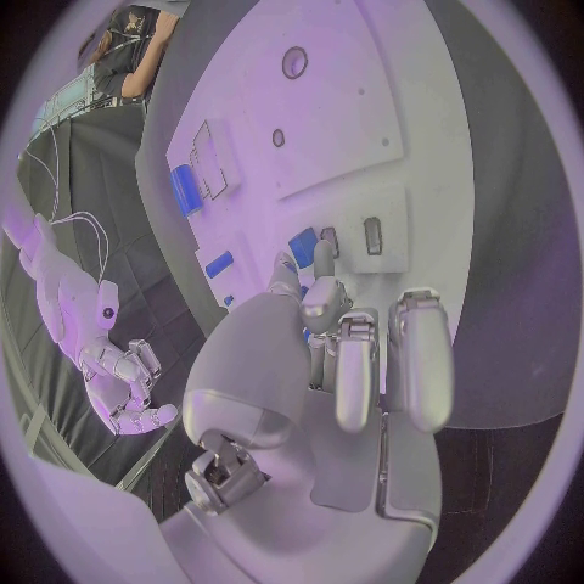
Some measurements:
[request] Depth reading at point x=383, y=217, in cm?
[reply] Roughly 10.3 cm.
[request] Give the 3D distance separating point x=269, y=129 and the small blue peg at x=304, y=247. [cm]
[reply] Roughly 8.9 cm.
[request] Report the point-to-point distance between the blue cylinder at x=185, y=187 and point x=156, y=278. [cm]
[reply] Roughly 89.5 cm.
